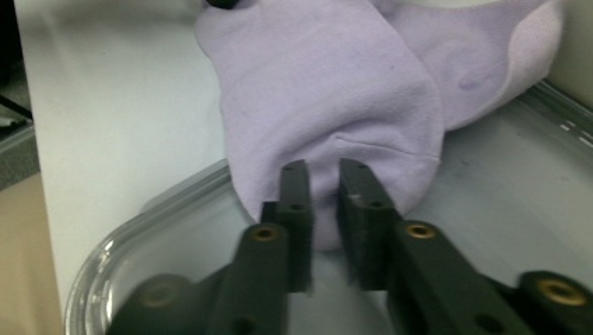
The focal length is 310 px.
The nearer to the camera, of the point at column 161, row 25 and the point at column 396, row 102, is the point at column 396, row 102.
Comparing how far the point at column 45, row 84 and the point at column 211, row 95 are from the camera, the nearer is the point at column 211, row 95.
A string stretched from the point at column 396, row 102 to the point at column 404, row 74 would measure 1 centimetre.
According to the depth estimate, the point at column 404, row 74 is 10 centimetres from the camera.
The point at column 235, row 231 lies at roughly 11 centimetres from the camera.
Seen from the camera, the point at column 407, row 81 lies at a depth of 10 centimetres.
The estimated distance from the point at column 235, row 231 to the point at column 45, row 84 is 16 centimetres.
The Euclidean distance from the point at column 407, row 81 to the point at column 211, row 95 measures 10 centimetres.
